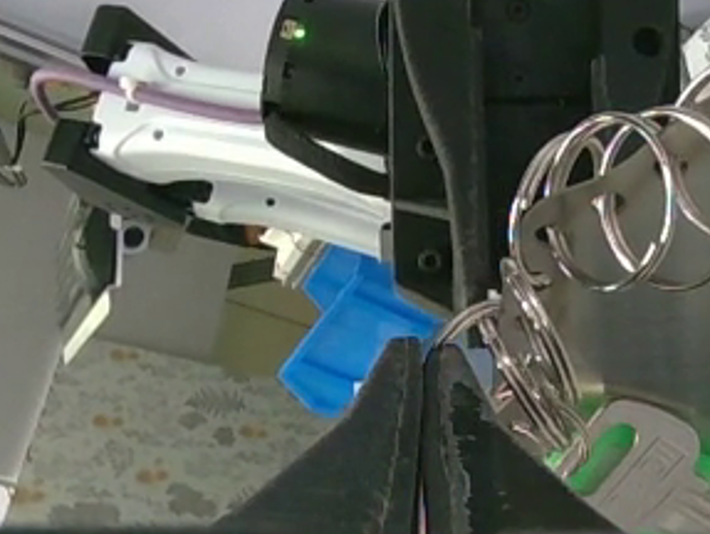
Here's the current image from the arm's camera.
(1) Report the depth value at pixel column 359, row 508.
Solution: Around 81 mm.
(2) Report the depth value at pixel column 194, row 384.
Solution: Around 2633 mm.
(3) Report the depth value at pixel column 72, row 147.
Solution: Around 495 mm.
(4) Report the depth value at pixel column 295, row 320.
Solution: Around 3301 mm.
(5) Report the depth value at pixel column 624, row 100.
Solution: Around 218 mm.
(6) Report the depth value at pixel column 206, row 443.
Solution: Around 2527 mm.
